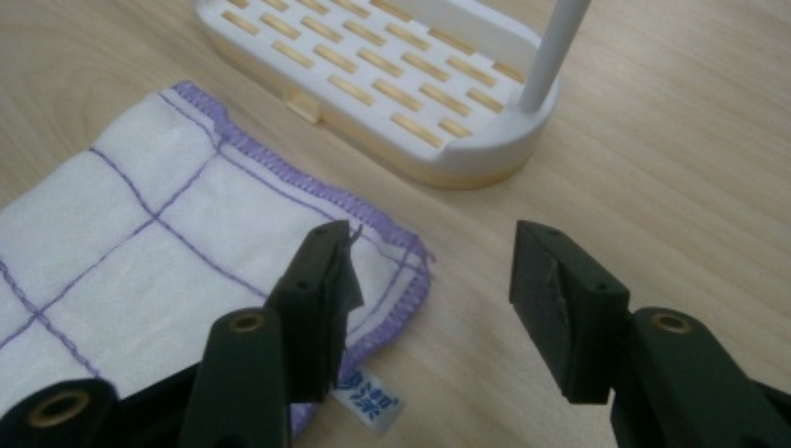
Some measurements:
The cloth seen at 152,238 stays put; if you carried the small label there, would you move it right or left across the image?
(1) left
(2) right
-> (1)
In the image, is the cloth seen at 152,238 down or up with respect to the small label?
(1) up
(2) down
-> (1)
